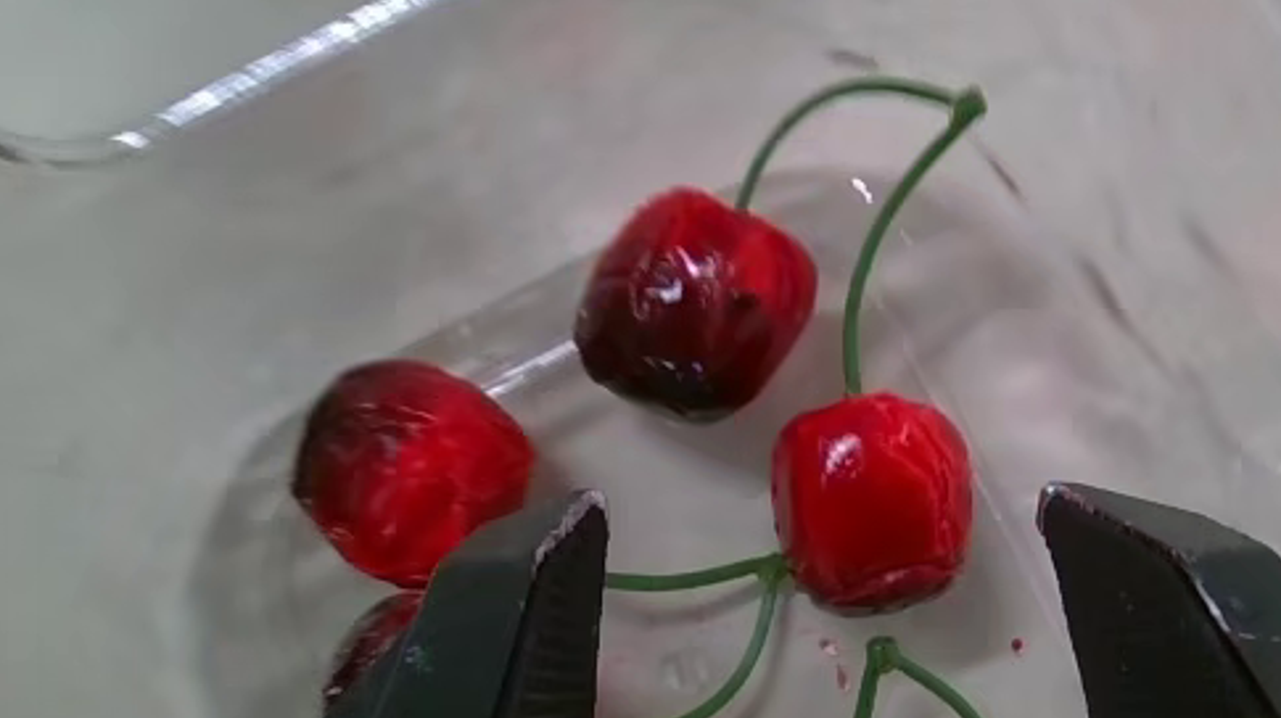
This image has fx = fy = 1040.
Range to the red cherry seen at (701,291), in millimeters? Its depth is about 139 millimeters.
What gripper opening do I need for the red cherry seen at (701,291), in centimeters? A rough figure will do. I'd estimate 3 centimeters.
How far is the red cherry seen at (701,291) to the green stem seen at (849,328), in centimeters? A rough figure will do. About 3 centimeters, straight-line.
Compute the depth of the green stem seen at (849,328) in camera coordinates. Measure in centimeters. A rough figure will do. It's 16 centimeters away.
